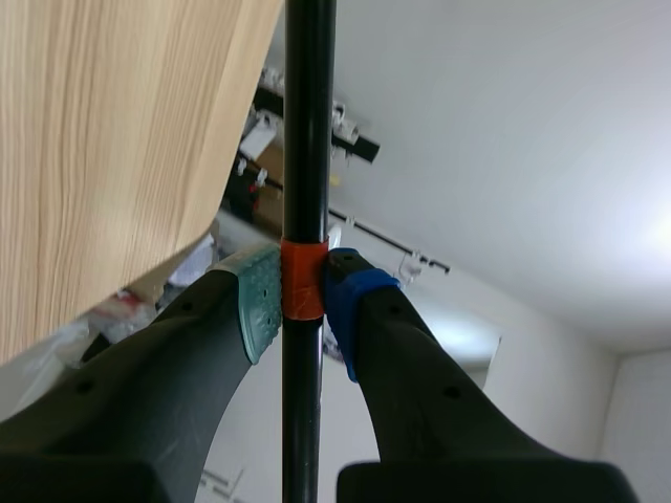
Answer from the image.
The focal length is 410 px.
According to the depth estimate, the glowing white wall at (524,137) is 4.8 ft from the camera.
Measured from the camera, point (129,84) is 0.8 ft away.
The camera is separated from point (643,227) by 5.0 ft.
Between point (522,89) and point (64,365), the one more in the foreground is point (522,89).
